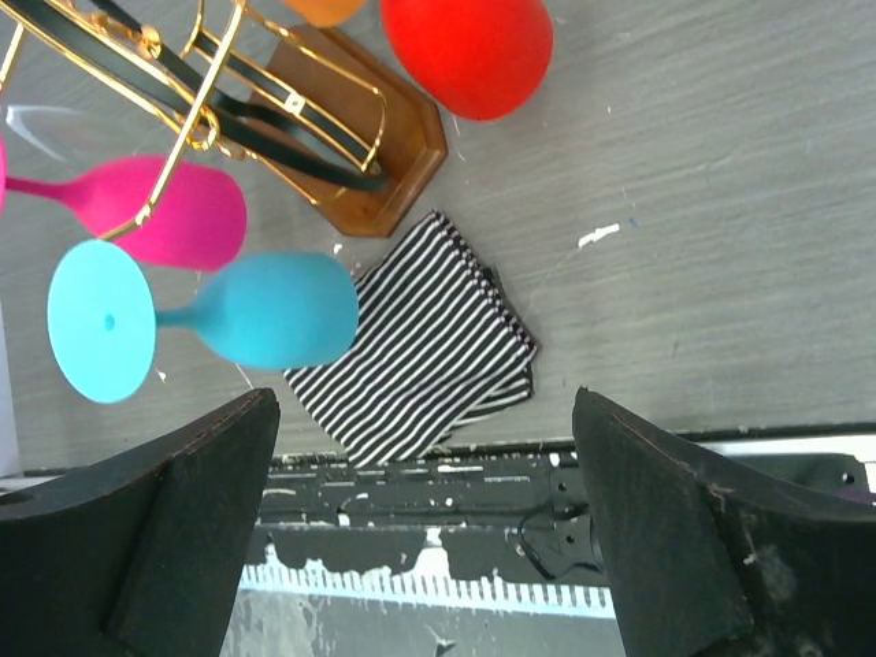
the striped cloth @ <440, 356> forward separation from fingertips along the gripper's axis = 0.19 m
